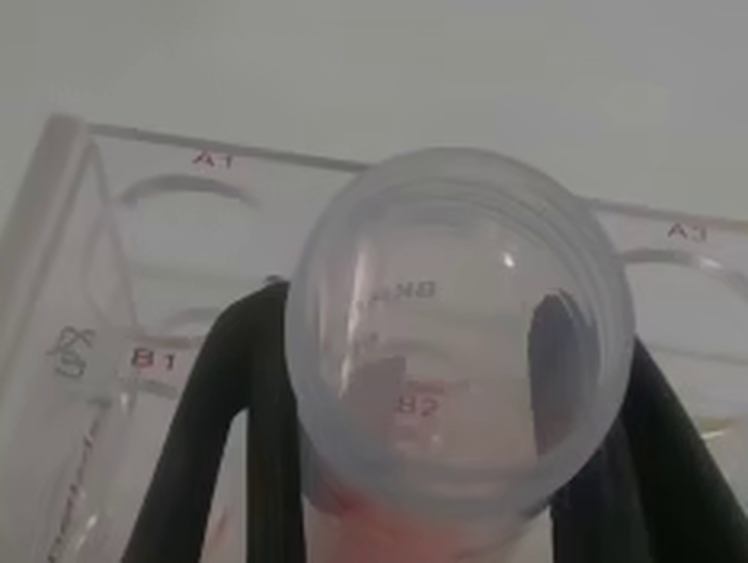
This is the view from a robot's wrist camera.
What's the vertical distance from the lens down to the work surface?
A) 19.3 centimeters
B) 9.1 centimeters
A
